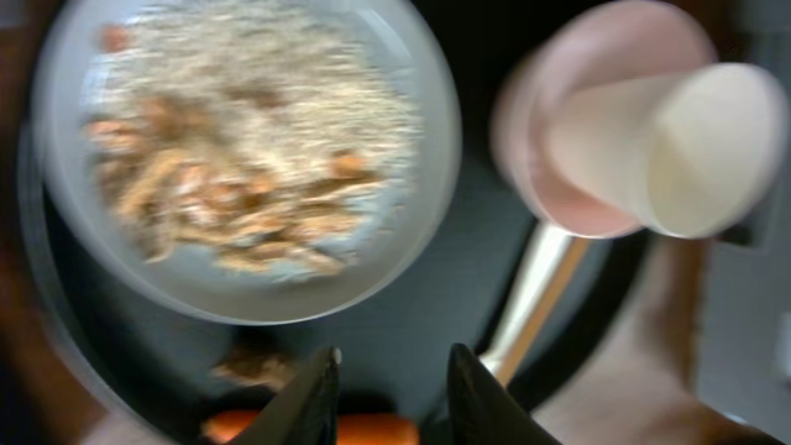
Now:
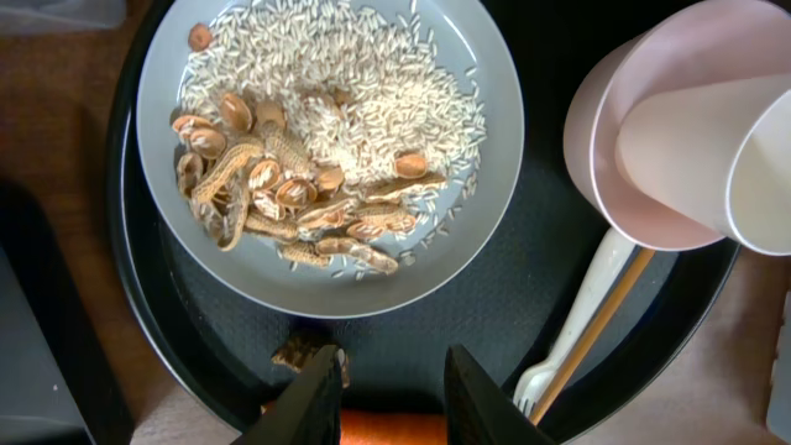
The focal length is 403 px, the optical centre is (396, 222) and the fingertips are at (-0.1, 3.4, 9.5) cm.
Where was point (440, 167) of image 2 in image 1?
[379, 166]
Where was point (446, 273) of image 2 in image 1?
[391, 271]
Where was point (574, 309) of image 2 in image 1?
[511, 300]
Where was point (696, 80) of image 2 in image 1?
[612, 77]
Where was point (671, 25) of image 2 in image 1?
[585, 24]
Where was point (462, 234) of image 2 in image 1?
[405, 231]
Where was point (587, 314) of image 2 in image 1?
[526, 303]
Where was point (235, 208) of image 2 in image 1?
[166, 216]
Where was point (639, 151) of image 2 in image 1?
[567, 143]
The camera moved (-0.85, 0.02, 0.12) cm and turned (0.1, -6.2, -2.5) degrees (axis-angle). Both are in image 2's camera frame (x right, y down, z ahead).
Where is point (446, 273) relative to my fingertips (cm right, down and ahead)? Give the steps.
Same point in image 1: (391, 271)
Lens distortion: small, but there's too little parallax to triangulate reliably
Estimated depth ≈ 22.9 cm
Right of the camera = (x - centre x) * depth / focal length = (446 - 396) * 22.9 / 403 = 2.8 cm
Down from the camera = (y - centre y) * depth / focal length = (273 - 222) * 22.9 / 403 = 2.9 cm
Offset = (right, down, depth) - fingertips = (2.8, 2.9, 22.9) - (-0.1, 3.4, 9.5) = (2.9, -0.5, 13.4) cm
Between the fingers? no
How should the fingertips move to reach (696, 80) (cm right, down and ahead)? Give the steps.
Same point in image 1: (612, 77)
Lens distortion: small, but there's too little parallax to triangulate reliably
Estimated depth ≈ 20.3 cm
Right of the camera ≈ 15.3 cm
Down from the camera ≈ -7.3 cm
Offset = (right, down, depth) - fingertips = (15.3, -7.3, 20.3) - (-0.1, 3.4, 9.5) = (15.4, -10.7, 10.8) cm
Between the fingers? no
